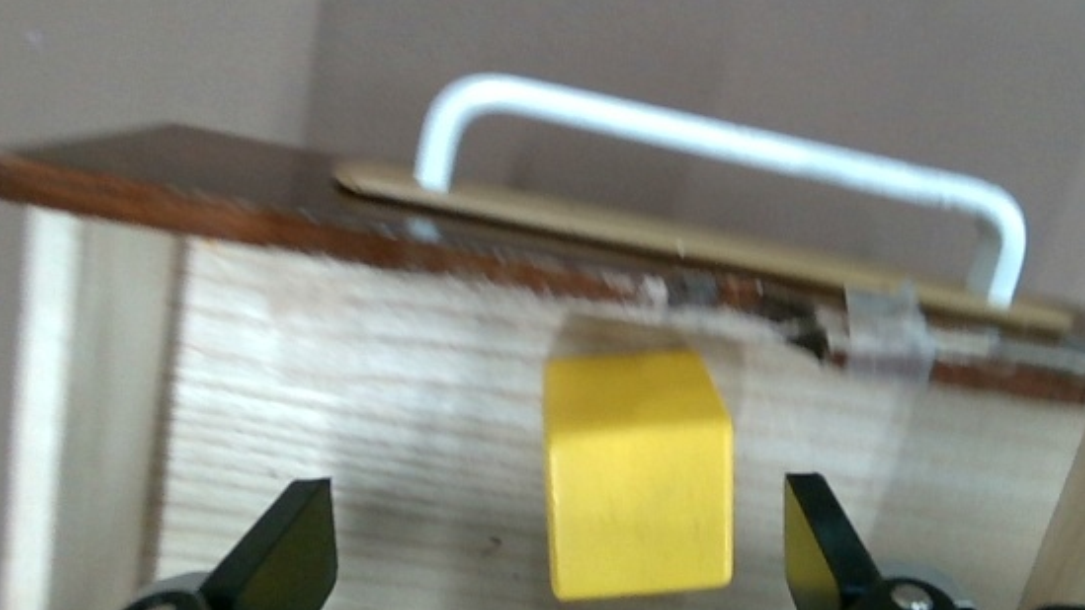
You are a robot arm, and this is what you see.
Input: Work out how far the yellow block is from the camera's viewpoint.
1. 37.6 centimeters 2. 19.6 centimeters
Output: 2.
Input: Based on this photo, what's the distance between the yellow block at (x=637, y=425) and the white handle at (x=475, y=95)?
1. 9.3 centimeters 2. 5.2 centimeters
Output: 1.
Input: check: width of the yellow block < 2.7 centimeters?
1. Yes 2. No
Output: 2.
